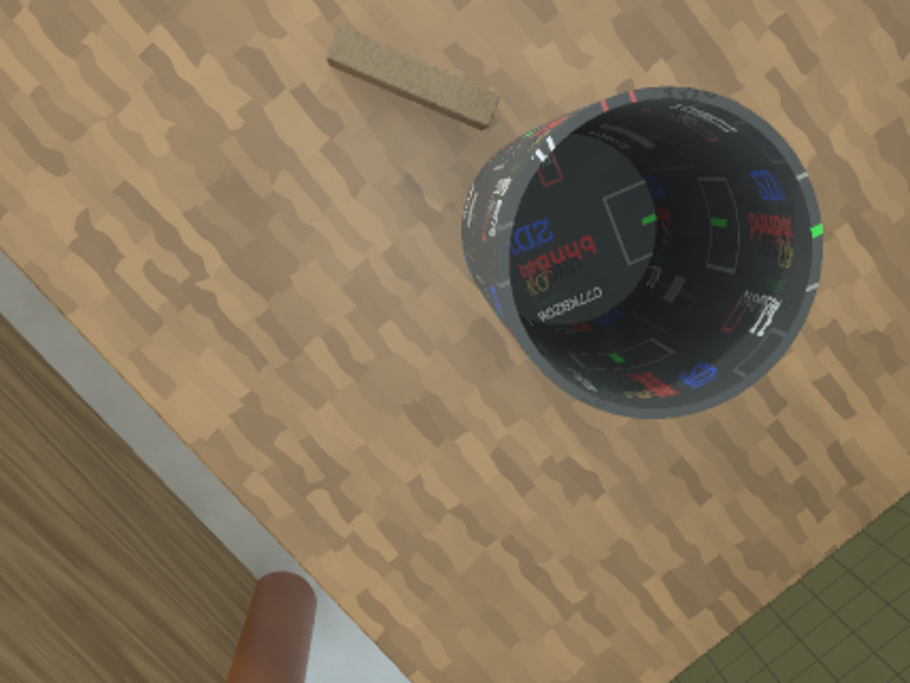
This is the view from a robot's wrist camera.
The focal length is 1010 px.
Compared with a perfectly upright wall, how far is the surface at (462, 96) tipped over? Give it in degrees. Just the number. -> 90
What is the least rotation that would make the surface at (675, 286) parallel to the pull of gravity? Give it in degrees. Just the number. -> 1
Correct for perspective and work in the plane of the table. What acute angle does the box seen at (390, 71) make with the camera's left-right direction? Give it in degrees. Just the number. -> 22
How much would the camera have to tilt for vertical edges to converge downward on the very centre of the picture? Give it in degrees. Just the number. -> 10
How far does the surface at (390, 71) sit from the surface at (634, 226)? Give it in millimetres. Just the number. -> 158
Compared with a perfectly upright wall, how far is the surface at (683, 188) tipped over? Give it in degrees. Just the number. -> 1
